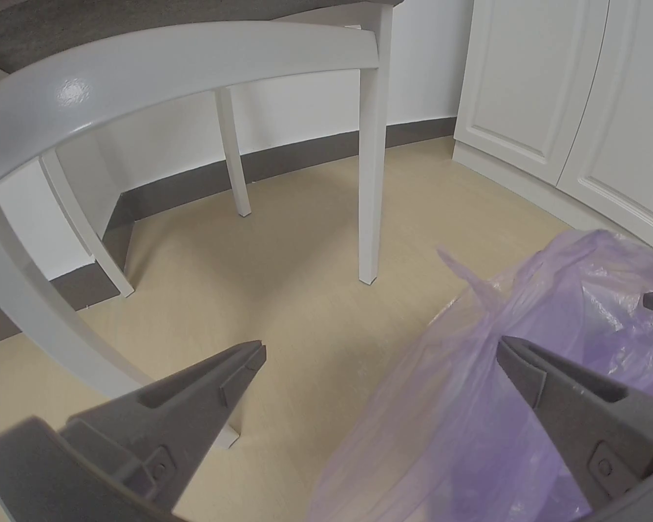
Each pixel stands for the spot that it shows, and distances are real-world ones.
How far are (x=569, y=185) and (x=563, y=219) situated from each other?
11.0cm

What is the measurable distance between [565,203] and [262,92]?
0.909 metres

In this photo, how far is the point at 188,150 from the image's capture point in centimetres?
61.5

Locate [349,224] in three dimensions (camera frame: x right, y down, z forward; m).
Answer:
(0.054, -0.085, 0.585)

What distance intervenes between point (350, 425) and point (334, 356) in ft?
0.332

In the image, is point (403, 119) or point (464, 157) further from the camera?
point (403, 119)

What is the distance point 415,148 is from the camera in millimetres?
907

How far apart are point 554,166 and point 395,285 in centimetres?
55.6

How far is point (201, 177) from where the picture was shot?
676 millimetres

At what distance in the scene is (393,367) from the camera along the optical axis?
34.8 cm

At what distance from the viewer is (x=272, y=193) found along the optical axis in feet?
2.316

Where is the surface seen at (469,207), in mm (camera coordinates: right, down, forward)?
(381, -138, 599)

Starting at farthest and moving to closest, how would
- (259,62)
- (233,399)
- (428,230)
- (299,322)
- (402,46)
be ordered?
(402,46) → (428,230) → (299,322) → (259,62) → (233,399)

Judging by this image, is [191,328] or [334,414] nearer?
[334,414]

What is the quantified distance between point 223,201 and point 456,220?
62.8 cm

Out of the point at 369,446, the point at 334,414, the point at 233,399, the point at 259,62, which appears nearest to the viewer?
the point at 233,399

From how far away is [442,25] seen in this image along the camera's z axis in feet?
2.034

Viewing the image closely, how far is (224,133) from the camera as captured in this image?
0.482 metres

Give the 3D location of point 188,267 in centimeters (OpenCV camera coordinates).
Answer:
(-29.3, 2.1, 52.1)

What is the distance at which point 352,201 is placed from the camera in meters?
0.650

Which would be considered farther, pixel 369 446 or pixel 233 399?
pixel 369 446

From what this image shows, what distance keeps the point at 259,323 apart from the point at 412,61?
3.113 feet

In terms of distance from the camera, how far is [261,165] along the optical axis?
28.94 inches
